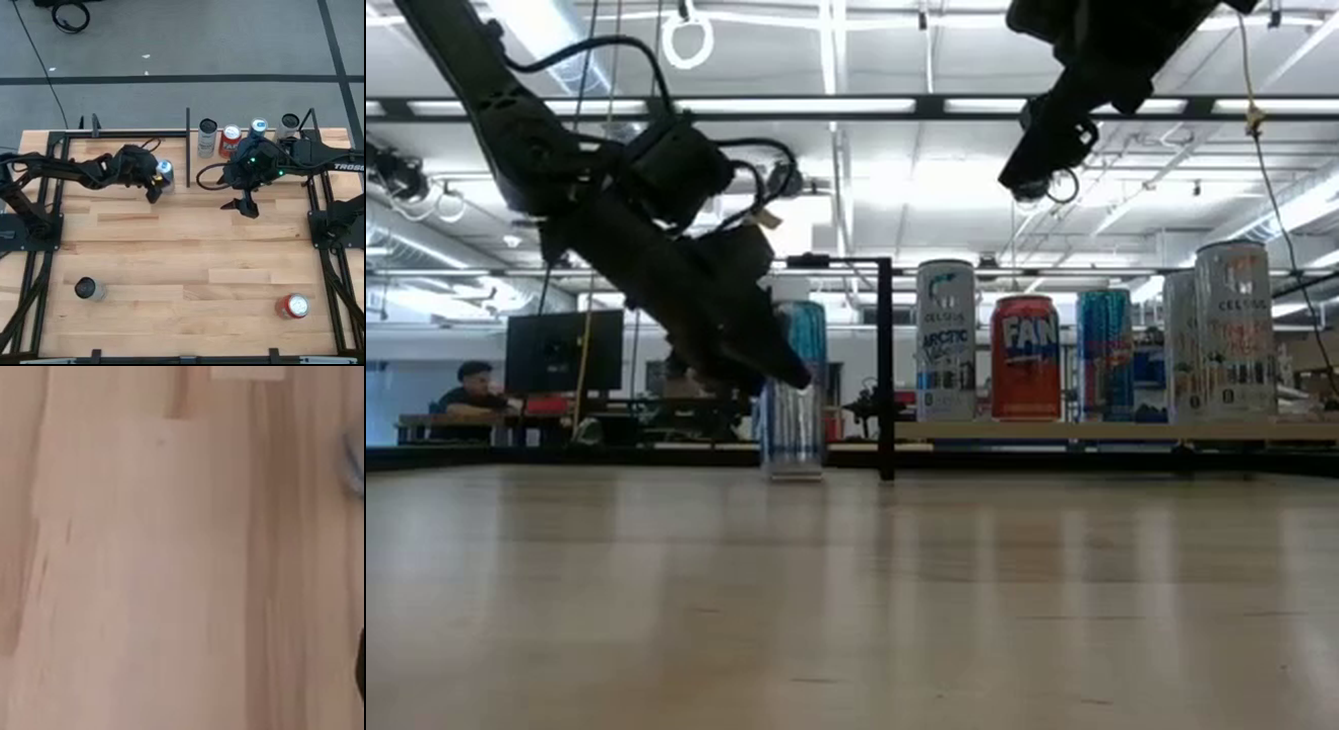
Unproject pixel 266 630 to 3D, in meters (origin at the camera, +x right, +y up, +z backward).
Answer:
(0.039, -0.039, -0.330)

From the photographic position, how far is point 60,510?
34.7cm

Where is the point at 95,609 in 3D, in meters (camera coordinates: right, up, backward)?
(-0.044, -0.030, -0.328)

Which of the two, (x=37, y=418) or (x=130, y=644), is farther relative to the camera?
(x=37, y=418)

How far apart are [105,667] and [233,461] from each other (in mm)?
129

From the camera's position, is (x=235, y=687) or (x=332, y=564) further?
(x=332, y=564)

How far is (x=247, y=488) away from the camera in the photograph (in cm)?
35.7

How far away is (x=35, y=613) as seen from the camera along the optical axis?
32.6cm

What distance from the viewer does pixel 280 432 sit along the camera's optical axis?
0.370m

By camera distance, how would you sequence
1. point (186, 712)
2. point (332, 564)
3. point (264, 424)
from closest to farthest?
point (186, 712), point (332, 564), point (264, 424)

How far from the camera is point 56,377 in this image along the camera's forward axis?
37.7cm

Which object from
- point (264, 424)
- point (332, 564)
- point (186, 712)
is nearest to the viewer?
point (186, 712)

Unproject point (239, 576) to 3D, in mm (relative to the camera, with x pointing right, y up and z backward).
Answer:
(27, -14, -339)

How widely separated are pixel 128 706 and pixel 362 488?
16.0cm

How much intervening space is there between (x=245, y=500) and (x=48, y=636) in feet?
0.405

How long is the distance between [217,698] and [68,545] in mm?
105

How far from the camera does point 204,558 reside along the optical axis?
0.341 meters

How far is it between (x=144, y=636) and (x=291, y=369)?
0.175m

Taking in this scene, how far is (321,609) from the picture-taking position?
13.20 inches

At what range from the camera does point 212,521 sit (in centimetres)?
34.9

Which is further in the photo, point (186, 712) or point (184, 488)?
point (184, 488)

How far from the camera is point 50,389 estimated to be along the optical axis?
0.373 m

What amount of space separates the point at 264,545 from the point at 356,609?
5.3 centimetres
